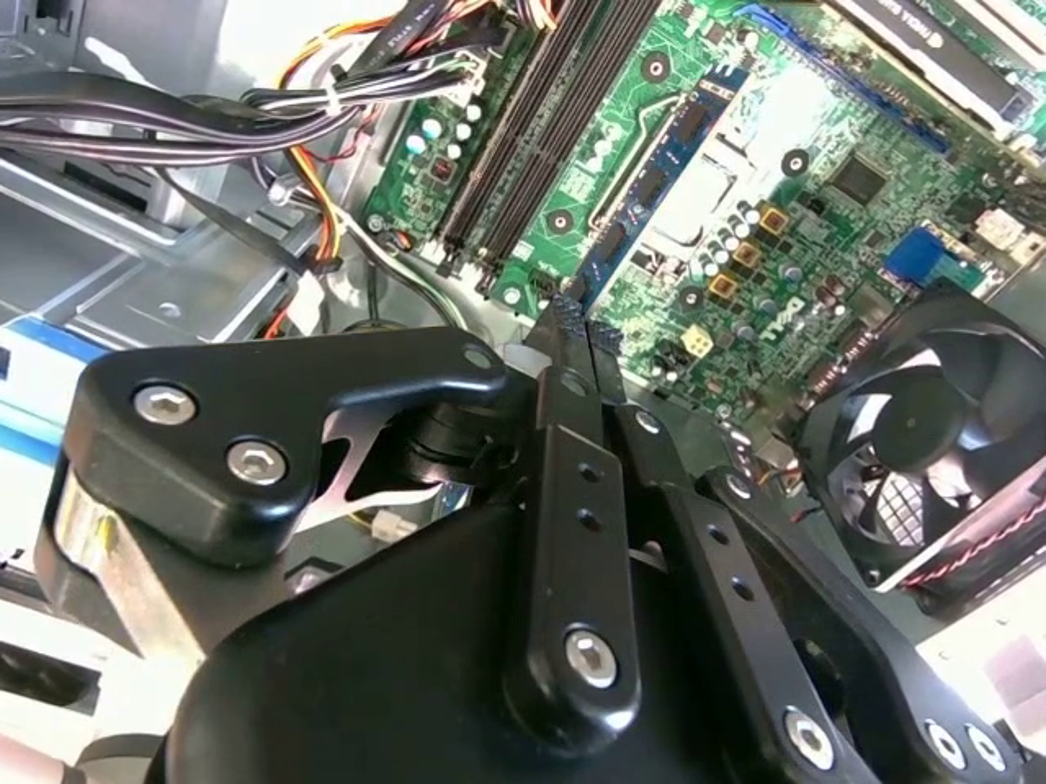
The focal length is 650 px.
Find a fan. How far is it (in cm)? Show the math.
Pixel: (934, 443)
Endpoints: (827, 512), (1025, 336)
Size in the image = √((1025 − 827)² + (512 − 336)²) = 265 px
Physical size ≈ 9.3 cm
Depth = focal length × physical size / size in the image = 650 × 9.3 / 265 = 22.8 cm
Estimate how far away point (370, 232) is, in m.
0.300
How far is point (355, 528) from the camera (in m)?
0.302
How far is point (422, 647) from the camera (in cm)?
6.4
